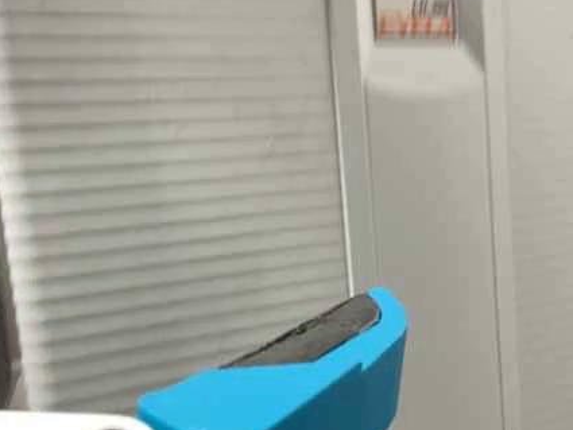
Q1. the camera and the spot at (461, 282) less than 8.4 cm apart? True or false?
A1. false

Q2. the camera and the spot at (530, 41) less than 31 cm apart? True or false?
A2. true

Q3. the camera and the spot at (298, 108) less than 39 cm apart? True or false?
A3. true

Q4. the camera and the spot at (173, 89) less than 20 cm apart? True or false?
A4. true

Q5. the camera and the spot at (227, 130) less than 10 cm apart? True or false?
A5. false

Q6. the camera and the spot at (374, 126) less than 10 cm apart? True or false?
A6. false

